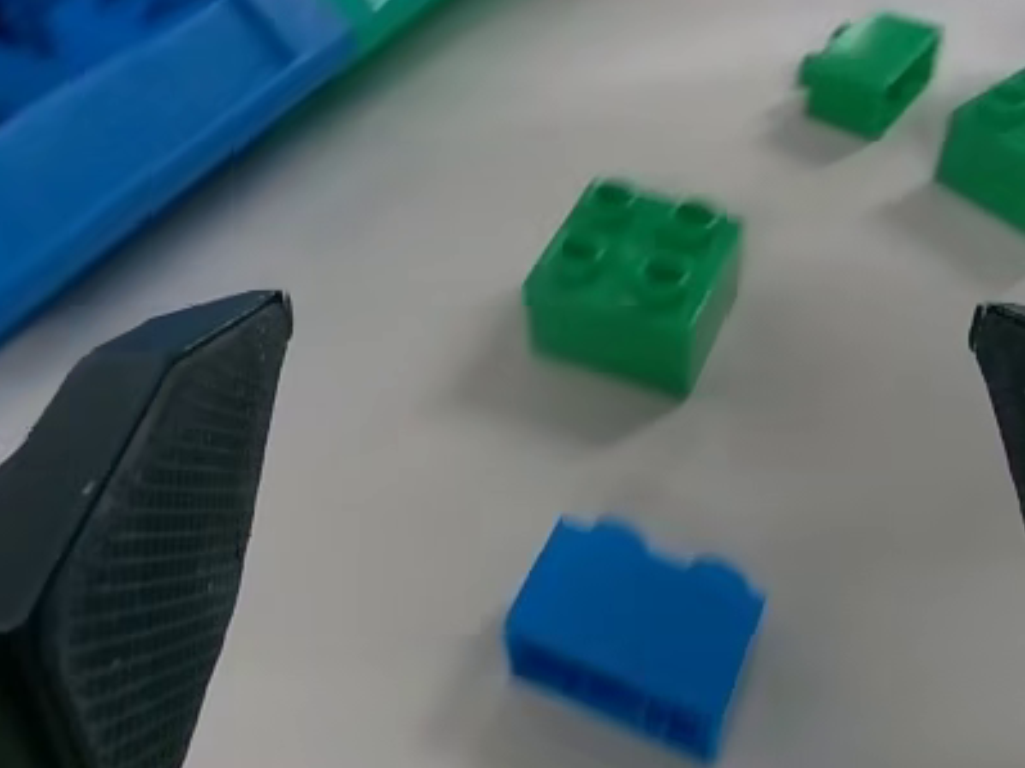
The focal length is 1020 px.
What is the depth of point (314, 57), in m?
0.21
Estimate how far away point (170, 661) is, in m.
0.07
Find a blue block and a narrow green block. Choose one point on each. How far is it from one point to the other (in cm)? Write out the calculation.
Blue block: at (622, 630), depth ≈ 13.5 cm
Narrow green block: at (874, 65), depth ≈ 23.2 cm
Offset across the image ≈ 11.4 cm
Depth offset = 23.2 - 13.5 = 9.7 cm
Straight-line distance = sqrt(offset across the image^2 + depth offset^2) = sqrt(11.4^2 + 9.7^2) = 15.0 cm
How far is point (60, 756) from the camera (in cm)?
6.0
